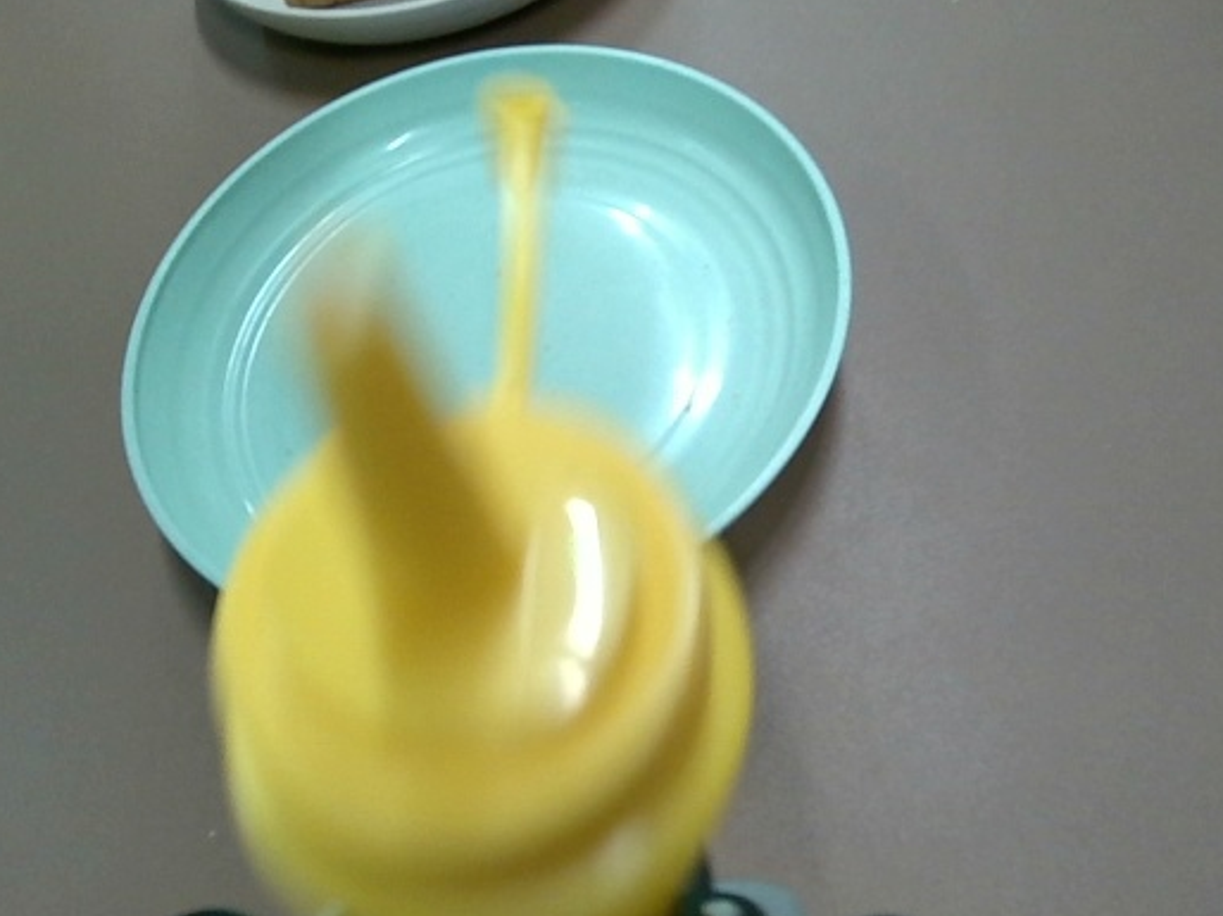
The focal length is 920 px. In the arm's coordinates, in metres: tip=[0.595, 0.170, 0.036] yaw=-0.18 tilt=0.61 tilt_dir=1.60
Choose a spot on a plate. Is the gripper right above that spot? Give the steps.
Plate: at (695, 289)
Spot straight below the gripper: (580, 843)
Error right in the image ≈ 0.024 m
Error up in the image ≈ 0.155 m
Image right, in the arm's axes = (cos(yaw), sin(yaw)) = (cos(-0.18), sin(-0.18)) = (0.984, -0.179)
Image up, in the arm's axes = (-sin(yaw), cos(yaw)) = (0.179, 0.984)
Move = error right * image right + error up * image up = 0.024 * (0.984, -0.179) + 0.155 * (0.179, 0.984) = (0.051, 0.148) m
Goal = tip + move = (0.595, 0.170) + (0.051, 0.148) = (0.646, 0.318) m
Distance to move = sqrt(0.051^2 + 0.148^2) = 0.157 m
Lined up (within 0.02 m)? 0.157 >= 0.02, so no
